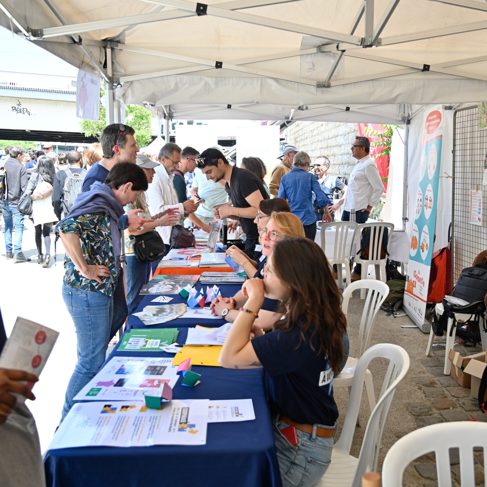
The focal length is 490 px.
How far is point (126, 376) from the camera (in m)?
1.822
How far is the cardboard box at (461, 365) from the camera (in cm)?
378.7
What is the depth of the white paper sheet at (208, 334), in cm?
229.7
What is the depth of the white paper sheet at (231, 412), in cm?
159.7
